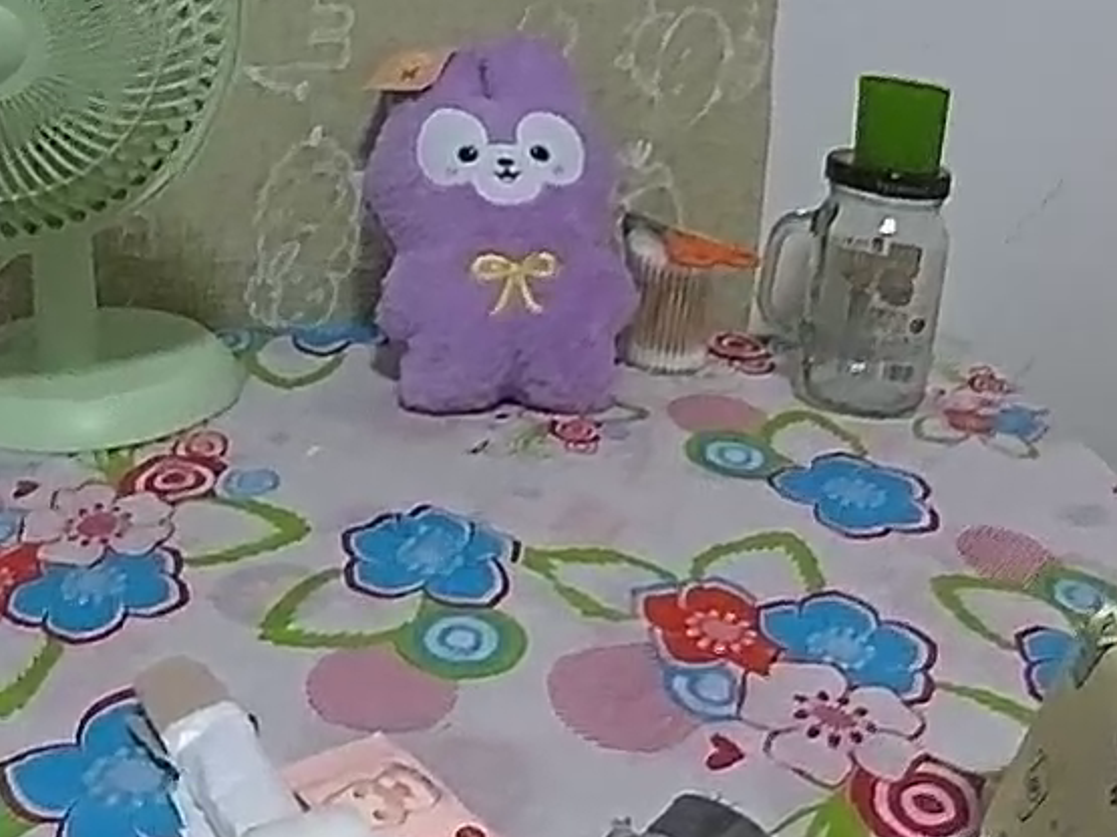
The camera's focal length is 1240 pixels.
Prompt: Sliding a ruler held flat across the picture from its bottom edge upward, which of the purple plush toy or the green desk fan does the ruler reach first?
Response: the purple plush toy

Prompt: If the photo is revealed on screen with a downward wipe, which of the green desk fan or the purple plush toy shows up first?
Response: the green desk fan

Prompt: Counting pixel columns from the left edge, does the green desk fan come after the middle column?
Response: no

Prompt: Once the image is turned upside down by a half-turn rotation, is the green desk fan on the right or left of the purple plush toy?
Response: right

